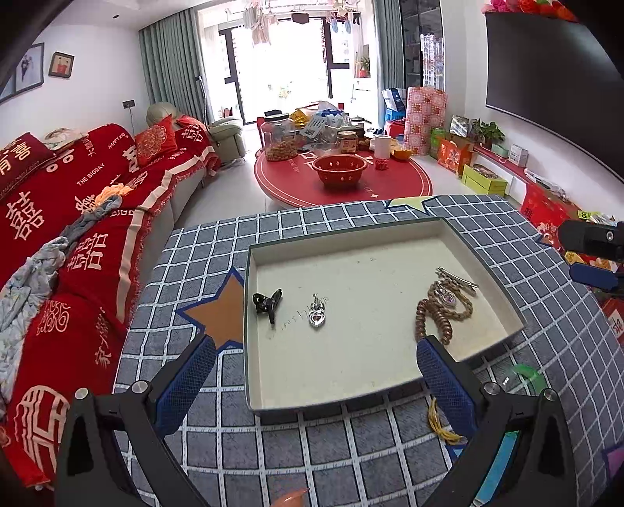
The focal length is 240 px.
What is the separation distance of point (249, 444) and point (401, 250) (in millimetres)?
301

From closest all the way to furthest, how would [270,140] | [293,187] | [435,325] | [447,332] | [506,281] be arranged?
[447,332] → [435,325] → [506,281] → [293,187] → [270,140]

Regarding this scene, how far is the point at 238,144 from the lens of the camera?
2105mm

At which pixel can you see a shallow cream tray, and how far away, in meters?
(351, 358), 0.219 meters

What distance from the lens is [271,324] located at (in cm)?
25.5

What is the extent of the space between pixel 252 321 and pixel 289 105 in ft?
15.208

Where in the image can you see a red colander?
(339, 171)

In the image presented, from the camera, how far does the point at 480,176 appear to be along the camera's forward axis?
1.475 meters

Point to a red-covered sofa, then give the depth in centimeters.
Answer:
(109,275), 62.5 centimeters

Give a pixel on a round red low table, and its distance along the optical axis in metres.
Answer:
[293,187], 0.782 metres

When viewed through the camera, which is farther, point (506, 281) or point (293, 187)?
point (293, 187)

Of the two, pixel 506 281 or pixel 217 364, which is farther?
pixel 506 281

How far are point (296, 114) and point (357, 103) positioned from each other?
3.221m

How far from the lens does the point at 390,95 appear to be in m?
2.309

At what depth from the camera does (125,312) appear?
67.7 centimetres

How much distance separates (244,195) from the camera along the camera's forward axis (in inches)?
68.64

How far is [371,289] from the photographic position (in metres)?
0.280

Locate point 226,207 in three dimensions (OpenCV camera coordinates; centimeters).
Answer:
(-64.5, -43.6, 163.9)

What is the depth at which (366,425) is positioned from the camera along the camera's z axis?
172 millimetres

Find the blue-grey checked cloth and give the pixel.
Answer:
(312, 448)

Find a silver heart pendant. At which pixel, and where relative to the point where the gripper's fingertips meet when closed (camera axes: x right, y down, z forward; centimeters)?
(318, 312), offset (0.4, 1.4, 12.7)

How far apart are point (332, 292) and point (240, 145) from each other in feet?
7.720

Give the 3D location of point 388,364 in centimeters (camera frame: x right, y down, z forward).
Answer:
(7.1, 9.3, 21.0)
